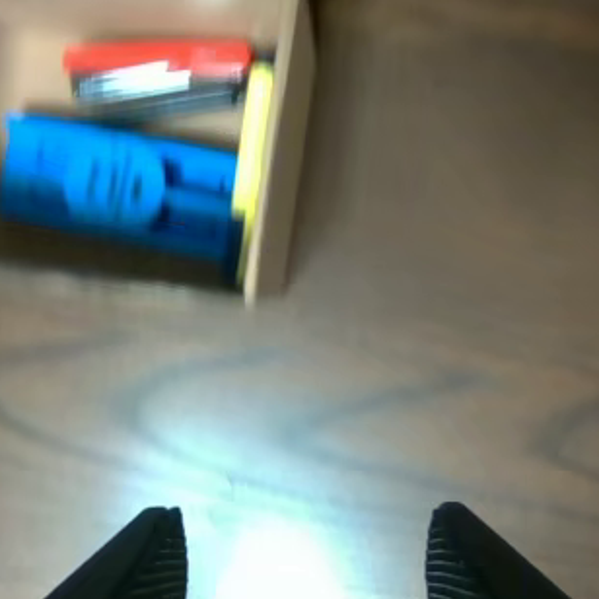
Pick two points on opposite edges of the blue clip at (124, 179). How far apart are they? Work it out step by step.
True span ≈ 5.3 cm
Edge pixels: (113, 235), (134, 134)
Span in pixels = √((134 − 113)² + (235 − 134)²) = 103 px
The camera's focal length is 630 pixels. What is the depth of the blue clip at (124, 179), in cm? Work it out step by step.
Depth = focal length × true span / span in pixels = 630 × 5.3 / 103 = 32.4 cm
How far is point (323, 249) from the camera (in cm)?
34.9
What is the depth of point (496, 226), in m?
0.340
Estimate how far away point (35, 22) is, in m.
0.346
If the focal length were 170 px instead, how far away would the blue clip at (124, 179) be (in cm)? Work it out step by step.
Depth = focal length × true span / span in pixels = 170 × 5.3 / 103 = 8.7 cm
